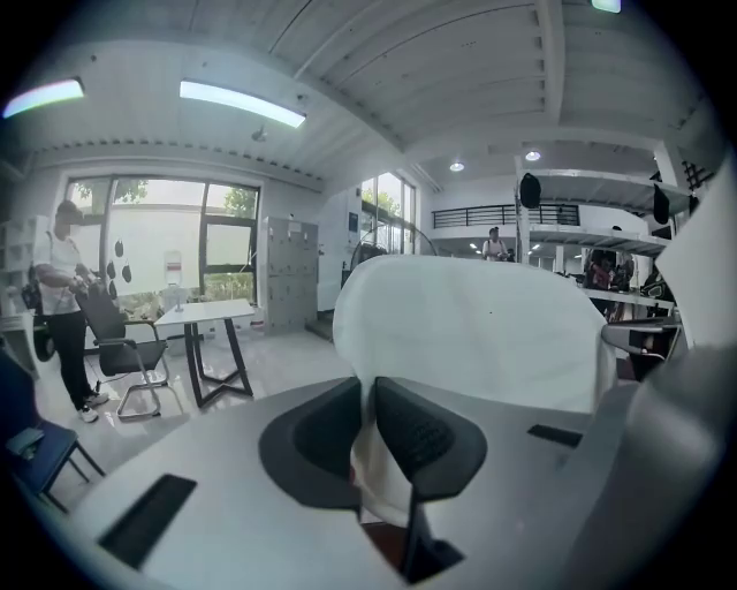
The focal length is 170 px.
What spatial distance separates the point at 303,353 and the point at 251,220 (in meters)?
2.999

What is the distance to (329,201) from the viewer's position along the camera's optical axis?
4.375 m

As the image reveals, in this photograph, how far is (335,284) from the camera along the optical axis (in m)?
4.167

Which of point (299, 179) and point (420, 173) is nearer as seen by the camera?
point (299, 179)

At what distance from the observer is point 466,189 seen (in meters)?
7.542

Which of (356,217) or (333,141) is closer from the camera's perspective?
(333,141)

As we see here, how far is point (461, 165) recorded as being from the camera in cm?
628.2

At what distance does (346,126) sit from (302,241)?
7.399 feet

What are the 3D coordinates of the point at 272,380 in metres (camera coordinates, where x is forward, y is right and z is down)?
(1.756, -1.118, 1.099)

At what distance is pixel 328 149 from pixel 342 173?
86.2 centimetres

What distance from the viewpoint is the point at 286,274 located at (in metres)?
3.231

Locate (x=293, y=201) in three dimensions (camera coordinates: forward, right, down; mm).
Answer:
(3633, -1730, -2020)

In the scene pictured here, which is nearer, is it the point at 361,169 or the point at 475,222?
the point at 361,169

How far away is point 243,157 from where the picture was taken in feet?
8.017

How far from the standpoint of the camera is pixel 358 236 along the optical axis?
5.361 m

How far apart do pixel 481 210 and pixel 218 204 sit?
9.999 m

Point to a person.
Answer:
[58, 305]

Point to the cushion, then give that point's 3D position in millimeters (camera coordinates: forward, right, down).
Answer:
[485, 327], at (234, 181, 62)

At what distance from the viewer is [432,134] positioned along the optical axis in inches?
84.28
